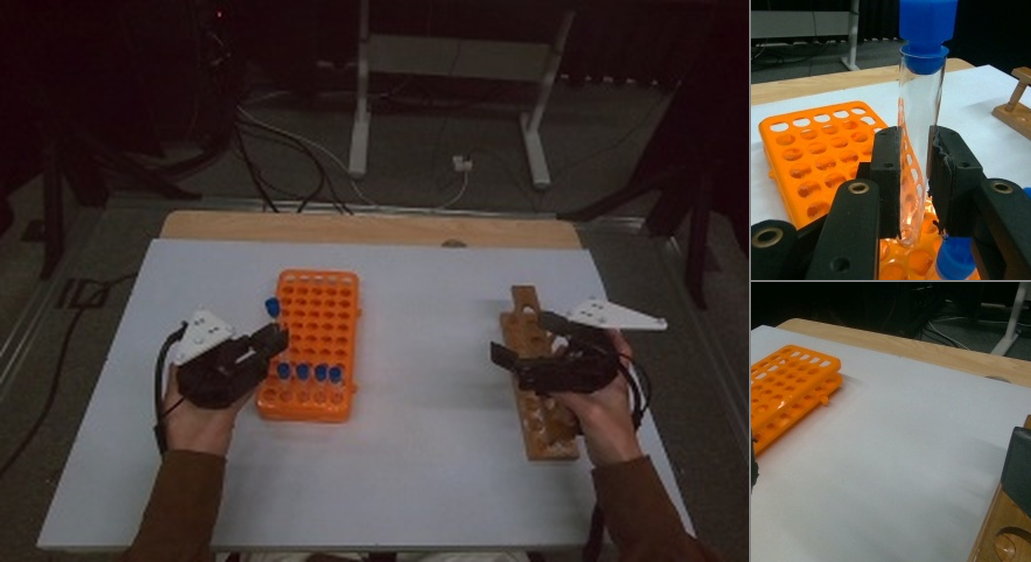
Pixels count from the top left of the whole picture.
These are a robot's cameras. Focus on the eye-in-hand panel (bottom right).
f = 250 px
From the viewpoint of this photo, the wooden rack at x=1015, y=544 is 141 mm away.
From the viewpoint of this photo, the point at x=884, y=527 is 231 mm away.
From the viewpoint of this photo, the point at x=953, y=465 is 277 mm away.
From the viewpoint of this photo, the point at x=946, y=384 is 377 mm away.
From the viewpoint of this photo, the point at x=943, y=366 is 447 mm away.
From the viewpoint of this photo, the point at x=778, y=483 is 267 mm away.
